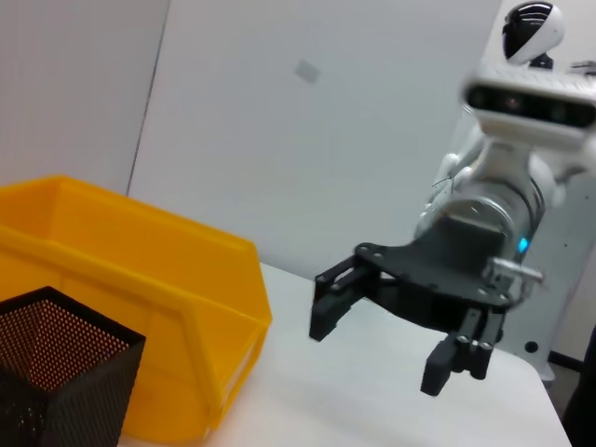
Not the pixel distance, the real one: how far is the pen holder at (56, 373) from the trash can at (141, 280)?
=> 7.1cm
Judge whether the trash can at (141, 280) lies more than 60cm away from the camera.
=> No
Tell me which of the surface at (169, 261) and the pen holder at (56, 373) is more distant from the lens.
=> The surface at (169, 261)
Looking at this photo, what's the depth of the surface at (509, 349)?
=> 195.9cm
